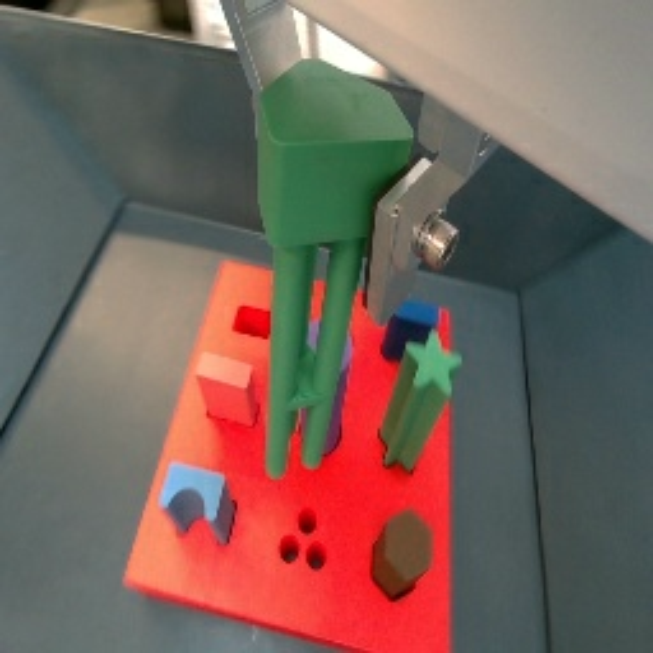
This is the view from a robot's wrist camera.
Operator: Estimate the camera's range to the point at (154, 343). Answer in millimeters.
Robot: 418 millimetres
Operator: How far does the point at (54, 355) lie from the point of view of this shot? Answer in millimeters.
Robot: 406 millimetres
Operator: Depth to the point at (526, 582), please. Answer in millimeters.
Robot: 335 millimetres
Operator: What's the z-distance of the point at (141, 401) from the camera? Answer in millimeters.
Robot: 389 millimetres
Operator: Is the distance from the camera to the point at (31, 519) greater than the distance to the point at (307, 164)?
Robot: yes
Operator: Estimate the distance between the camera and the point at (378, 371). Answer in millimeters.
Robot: 360 millimetres
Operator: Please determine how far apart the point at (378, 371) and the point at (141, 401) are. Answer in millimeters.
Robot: 231 millimetres
